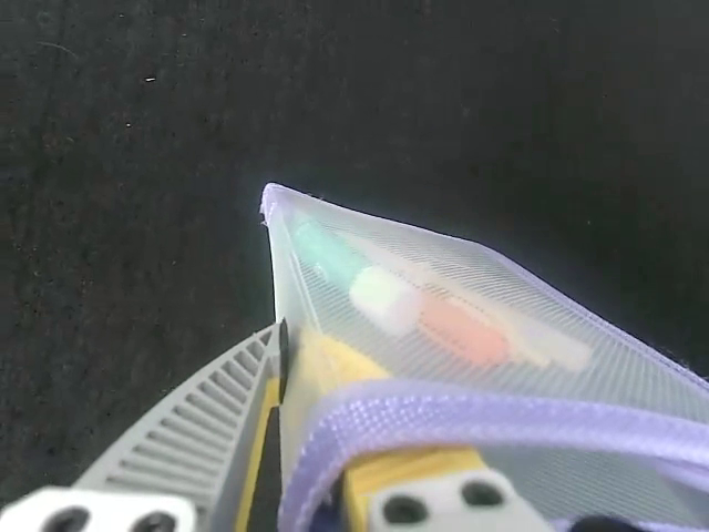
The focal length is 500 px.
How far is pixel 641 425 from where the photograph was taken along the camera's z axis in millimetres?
116

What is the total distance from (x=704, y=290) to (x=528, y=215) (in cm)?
13.2

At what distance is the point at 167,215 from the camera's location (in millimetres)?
270

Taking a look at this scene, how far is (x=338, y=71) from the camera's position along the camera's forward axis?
282mm

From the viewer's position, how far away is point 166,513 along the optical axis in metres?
0.071

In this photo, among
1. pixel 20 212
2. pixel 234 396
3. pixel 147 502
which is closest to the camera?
pixel 147 502

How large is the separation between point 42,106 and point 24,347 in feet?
0.406

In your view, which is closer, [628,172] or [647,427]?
[647,427]

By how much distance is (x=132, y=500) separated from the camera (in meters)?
0.074

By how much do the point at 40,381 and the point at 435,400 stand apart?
245mm

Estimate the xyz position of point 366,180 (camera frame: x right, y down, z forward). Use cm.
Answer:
(1.3, -4.5, 28.6)

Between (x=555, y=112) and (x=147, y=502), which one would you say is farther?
(x=555, y=112)

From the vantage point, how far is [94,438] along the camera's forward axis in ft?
0.878

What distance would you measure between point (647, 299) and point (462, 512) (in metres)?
0.301

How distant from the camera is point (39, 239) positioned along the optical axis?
0.854 feet

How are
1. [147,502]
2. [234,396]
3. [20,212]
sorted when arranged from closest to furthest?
1. [147,502]
2. [234,396]
3. [20,212]

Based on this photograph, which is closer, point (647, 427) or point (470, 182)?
point (647, 427)

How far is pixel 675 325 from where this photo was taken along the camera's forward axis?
0.321m

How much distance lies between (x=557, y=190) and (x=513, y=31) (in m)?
0.097

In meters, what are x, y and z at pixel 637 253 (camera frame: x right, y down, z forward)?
(0.183, -0.004, 0.314)

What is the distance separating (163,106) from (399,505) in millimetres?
249

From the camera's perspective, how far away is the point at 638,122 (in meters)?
0.312

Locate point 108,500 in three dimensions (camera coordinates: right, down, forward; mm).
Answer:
(-34, 35, 74)
